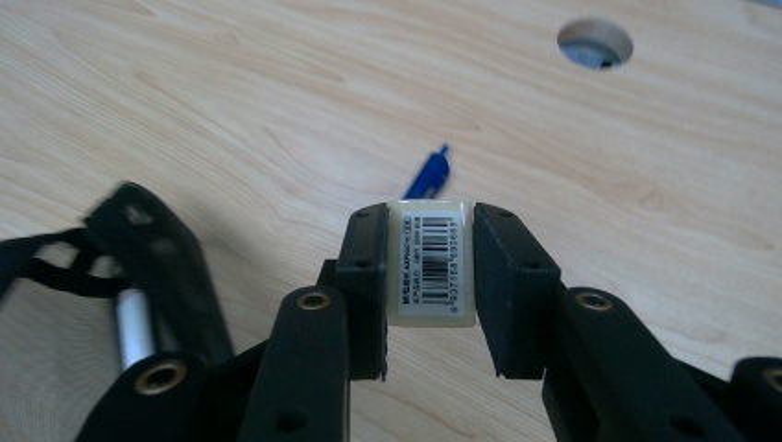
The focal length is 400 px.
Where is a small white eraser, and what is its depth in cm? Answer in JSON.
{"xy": [430, 280], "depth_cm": 10.2}
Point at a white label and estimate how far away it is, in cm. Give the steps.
Pixel: (432, 227)
Endpoints: (401, 263), (462, 263)
Size in the image = 462 − 401 = 61 px
True size ≈ 1.6 cm
Depth = focal length × true size ÷ size in the image = 400 × 1.6 ÷ 61 = 10.5 cm
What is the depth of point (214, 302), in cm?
15.8
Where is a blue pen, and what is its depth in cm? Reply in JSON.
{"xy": [432, 175], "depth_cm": 22.4}
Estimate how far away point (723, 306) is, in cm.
19.3
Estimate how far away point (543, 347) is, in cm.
7.8
